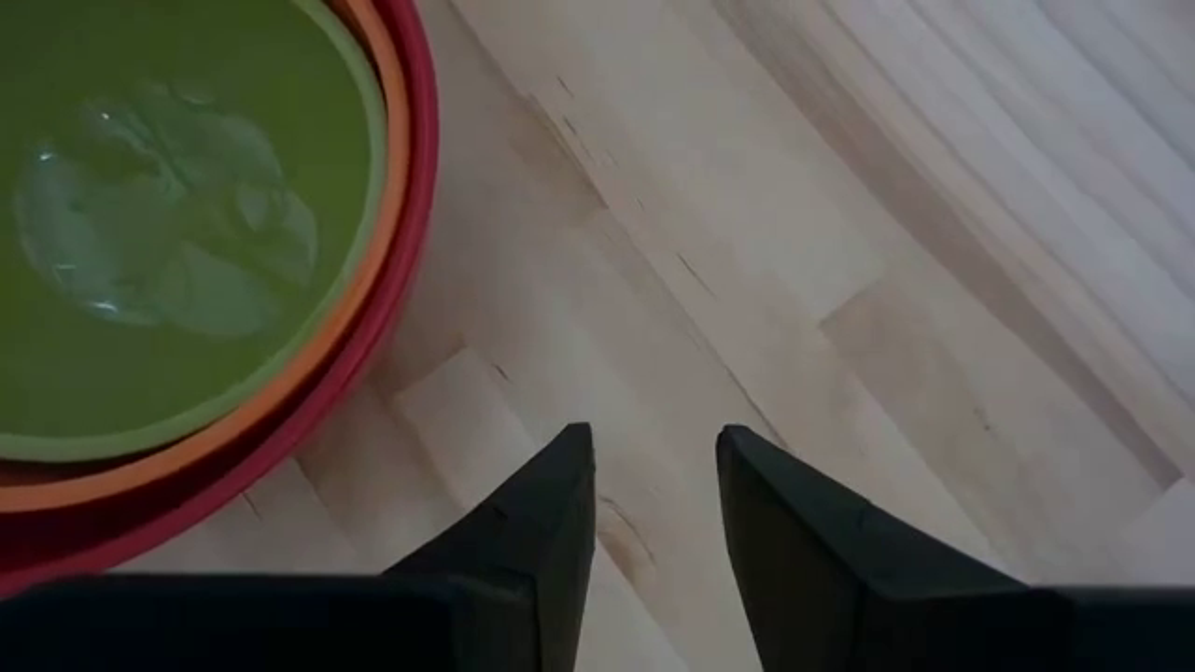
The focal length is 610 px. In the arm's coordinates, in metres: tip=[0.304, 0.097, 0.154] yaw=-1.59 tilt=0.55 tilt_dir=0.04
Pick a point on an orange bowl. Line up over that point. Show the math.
Orange bowl: pixel (394, 112)
Spot straight below the gripper: (637, 448)
Gap right in the picture ≈ -0.082 m
Gap up in the picture ≈ 0.109 m
Picture right, in the arm's axes = (cos(yaw), sin(yaw)) = (cos(-1.59), sin(-1.59)) = (-0.019, -1.000)
Picture up, in the arm's axes = (-sin(yaw), cos(yaw)) = (1.000, -0.019)
Move = gap right × picture right + gap up × picture up = -0.082 × (-0.019, -1.000) + 0.109 × (1.000, -0.019) = (0.111, 0.080) m
Goal = tip + move = (0.304, 0.097) + (0.111, 0.080) = (0.415, 0.177) m
Distance to move = √(0.111² + 0.080²) = 0.137 m
Lined up to begin with (within 0.02 m)? 0.137 ≥ 0.02, so no
